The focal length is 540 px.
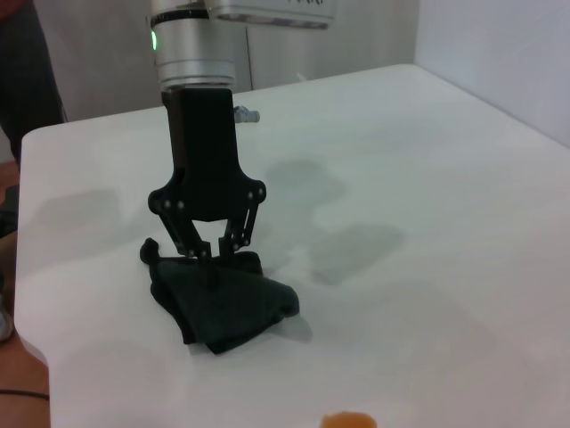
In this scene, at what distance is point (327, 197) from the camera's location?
0.563m

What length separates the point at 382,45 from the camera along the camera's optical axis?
1132 millimetres

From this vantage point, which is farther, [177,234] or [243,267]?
[243,267]

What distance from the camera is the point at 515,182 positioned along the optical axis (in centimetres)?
57.7

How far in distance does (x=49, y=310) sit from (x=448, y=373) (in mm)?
312

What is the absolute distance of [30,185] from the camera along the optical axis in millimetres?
600

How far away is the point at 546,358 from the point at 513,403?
0.051m

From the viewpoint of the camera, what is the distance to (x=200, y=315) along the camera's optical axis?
41.0 cm

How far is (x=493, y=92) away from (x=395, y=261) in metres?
0.360

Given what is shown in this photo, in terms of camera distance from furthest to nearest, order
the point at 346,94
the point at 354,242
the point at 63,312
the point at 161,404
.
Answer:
the point at 346,94 > the point at 354,242 > the point at 63,312 > the point at 161,404

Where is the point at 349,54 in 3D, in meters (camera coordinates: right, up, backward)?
(0.138, 0.378, -1.275)

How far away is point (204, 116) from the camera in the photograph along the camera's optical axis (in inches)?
13.85

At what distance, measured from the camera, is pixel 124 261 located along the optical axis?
48.7cm

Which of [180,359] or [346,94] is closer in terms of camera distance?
[180,359]

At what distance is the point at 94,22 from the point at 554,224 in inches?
64.62

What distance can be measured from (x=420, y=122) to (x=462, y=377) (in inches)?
15.87

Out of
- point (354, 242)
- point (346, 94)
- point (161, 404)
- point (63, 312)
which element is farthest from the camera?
point (346, 94)

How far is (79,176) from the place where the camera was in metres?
0.613

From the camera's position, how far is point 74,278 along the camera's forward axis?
470 millimetres

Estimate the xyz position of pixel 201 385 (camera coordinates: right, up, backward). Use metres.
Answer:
(-0.062, -0.117, -0.374)

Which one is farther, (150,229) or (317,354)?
(150,229)

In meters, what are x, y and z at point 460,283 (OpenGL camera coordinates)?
(0.141, -0.057, -0.451)

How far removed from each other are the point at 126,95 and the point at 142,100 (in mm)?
57
